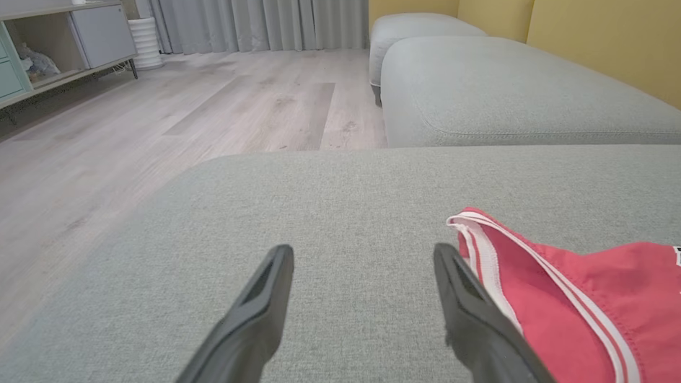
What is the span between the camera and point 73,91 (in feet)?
8.205

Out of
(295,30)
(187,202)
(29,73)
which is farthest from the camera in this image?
(295,30)

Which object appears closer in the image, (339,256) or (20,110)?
(339,256)

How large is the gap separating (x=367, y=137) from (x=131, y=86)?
6.238ft

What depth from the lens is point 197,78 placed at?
264.4 centimetres

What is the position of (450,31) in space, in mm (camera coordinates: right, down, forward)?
(552, -800, 1809)

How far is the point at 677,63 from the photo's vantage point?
733 mm

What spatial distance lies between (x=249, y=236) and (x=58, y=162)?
1.564 m

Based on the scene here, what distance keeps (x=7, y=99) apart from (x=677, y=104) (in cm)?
250.1

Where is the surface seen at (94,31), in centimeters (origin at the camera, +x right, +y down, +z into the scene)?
(-151.1, -98.3, 231.3)

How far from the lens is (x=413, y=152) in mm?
456

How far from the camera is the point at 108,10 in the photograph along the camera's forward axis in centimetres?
244.0

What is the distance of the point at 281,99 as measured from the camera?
2.100 m

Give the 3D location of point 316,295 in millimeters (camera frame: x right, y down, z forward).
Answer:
(-17, 72, 240)

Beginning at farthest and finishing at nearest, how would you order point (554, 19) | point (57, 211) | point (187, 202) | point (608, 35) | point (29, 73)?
point (29, 73), point (554, 19), point (57, 211), point (608, 35), point (187, 202)

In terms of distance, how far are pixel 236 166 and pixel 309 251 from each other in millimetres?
227

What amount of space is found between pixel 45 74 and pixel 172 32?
68.74 inches

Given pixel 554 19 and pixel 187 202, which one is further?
pixel 554 19

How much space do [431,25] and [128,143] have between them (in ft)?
5.296

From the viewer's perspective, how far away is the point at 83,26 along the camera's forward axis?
2.214m

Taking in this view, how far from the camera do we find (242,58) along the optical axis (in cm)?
333.4

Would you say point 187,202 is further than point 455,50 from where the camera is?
No

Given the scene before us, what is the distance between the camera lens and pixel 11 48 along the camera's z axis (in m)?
1.735
